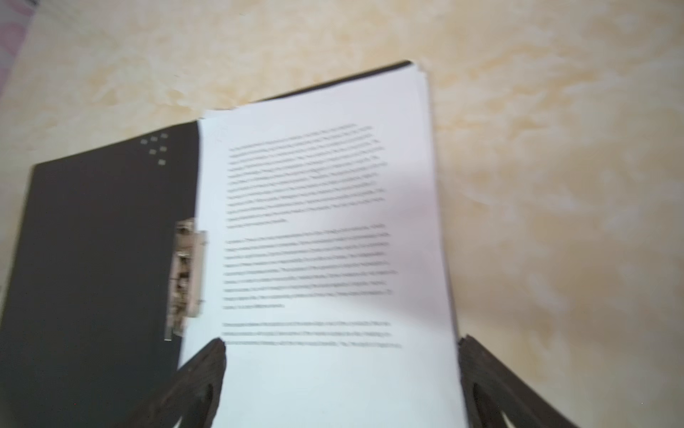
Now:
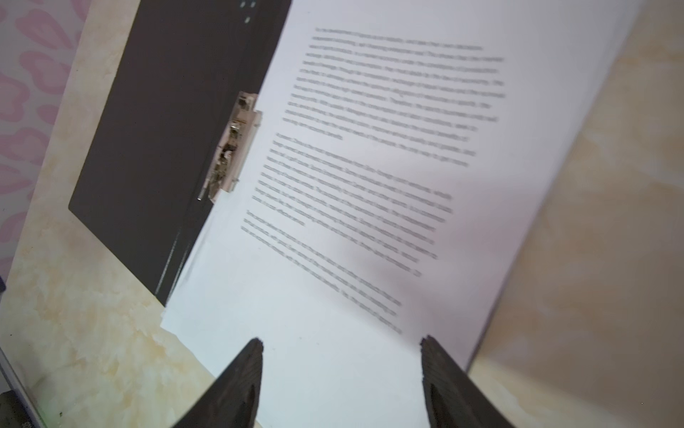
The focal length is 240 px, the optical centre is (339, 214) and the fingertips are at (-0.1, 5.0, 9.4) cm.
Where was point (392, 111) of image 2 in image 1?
[315, 185]
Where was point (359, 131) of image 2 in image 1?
[297, 209]
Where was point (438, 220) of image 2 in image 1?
[383, 245]
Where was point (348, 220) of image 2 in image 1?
[319, 281]
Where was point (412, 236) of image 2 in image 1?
[371, 266]
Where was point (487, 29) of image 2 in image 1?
[352, 111]
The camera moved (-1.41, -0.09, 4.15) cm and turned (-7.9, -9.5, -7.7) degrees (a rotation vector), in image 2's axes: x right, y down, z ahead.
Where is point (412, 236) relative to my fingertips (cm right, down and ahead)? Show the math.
Same point in image 1: (371, 266)
Lens distortion: small
Corrected for the turn = (371, 266) rotated by (7.9, 9.5, 7.7) degrees = (406, 240)
Disparity in x = 406 - 412 = -6 px, too small to triangulate
Depth by eye ~ 14.7 cm
Right of the camera ~ 4.4 cm
Down from the camera ~ 1.2 cm
Offset = (right, down, depth) - fingertips = (4.4, 1.2, 14.7) - (-0.1, 5.0, 9.4) = (4.5, -3.8, 5.3) cm
If I closed now, would that point be between the fingertips? no
